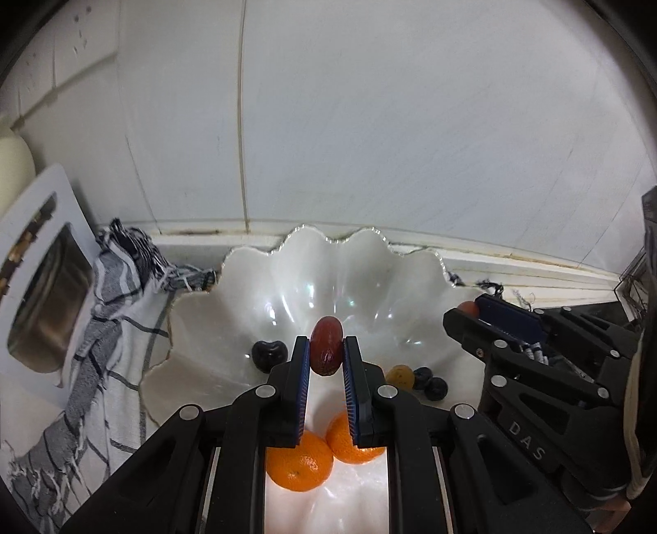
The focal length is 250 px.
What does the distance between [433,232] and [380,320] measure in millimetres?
113

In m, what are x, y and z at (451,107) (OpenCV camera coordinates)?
(0.100, -0.136, 0.147)

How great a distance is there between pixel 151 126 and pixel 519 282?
495 millimetres

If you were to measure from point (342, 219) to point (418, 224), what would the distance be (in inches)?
3.18

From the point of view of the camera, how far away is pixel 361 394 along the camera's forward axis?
76mm

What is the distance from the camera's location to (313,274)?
0.22 m

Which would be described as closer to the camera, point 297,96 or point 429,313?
point 297,96

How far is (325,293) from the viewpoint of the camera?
9.05 inches

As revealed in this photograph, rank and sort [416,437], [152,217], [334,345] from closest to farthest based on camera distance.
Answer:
[416,437] → [334,345] → [152,217]

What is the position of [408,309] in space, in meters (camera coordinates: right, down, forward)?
(0.081, 0.030, 0.236)

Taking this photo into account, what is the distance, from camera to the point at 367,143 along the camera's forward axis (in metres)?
0.18

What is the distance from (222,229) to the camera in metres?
0.24

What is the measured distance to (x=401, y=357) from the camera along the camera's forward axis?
220mm

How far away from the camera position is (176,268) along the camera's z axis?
228mm

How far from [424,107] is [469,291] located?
16.4 centimetres

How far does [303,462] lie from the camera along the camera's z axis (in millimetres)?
125

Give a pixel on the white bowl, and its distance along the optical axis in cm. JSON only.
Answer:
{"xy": [263, 287], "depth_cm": 20.3}

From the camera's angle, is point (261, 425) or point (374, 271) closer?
point (261, 425)
